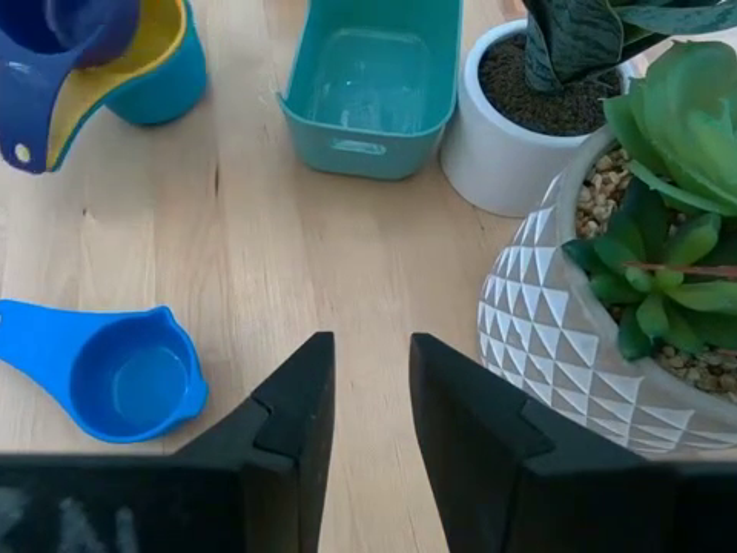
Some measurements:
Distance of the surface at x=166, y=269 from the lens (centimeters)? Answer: 29.1
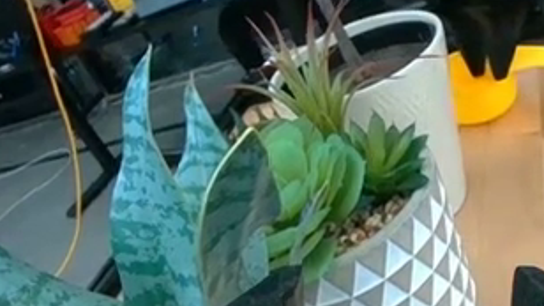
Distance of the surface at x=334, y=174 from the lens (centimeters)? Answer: 26.0
